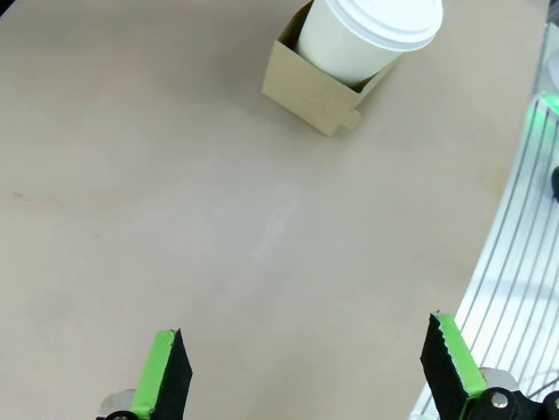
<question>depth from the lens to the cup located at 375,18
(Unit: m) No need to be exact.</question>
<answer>About 0.24m</answer>
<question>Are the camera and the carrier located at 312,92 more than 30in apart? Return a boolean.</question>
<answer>False</answer>
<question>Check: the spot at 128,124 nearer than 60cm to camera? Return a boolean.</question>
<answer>True</answer>
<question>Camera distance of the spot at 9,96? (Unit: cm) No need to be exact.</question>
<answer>About 36cm</answer>
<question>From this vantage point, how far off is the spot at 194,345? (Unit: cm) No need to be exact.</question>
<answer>About 35cm</answer>
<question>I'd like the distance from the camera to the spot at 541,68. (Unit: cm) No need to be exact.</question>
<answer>About 67cm</answer>
